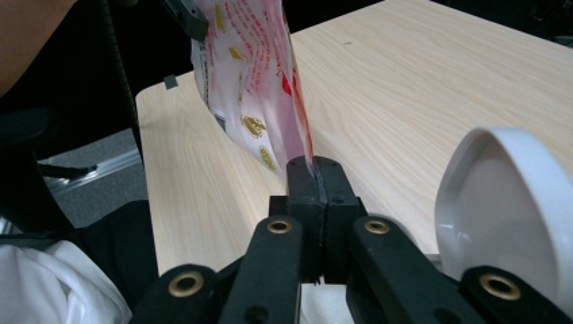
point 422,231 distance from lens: 26.6 centimeters
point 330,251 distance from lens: 8.1 centimeters
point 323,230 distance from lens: 8.3 centimeters
